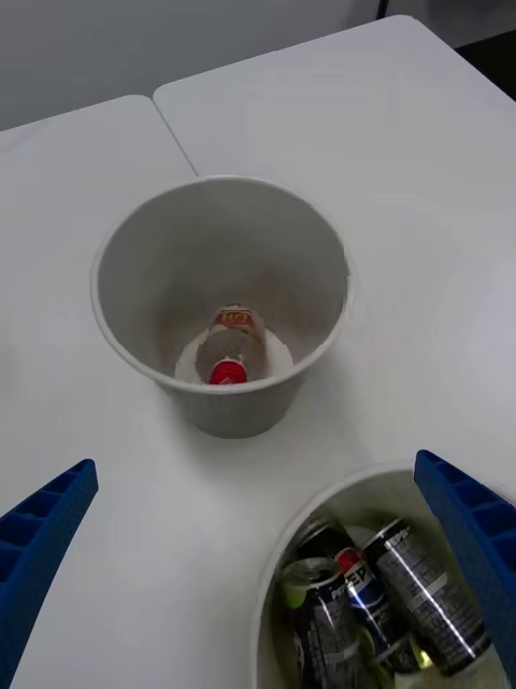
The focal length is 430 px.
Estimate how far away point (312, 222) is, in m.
0.376
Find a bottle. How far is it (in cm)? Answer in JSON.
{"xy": [235, 342], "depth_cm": 41.2}
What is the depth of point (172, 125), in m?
0.743
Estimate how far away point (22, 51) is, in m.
1.283
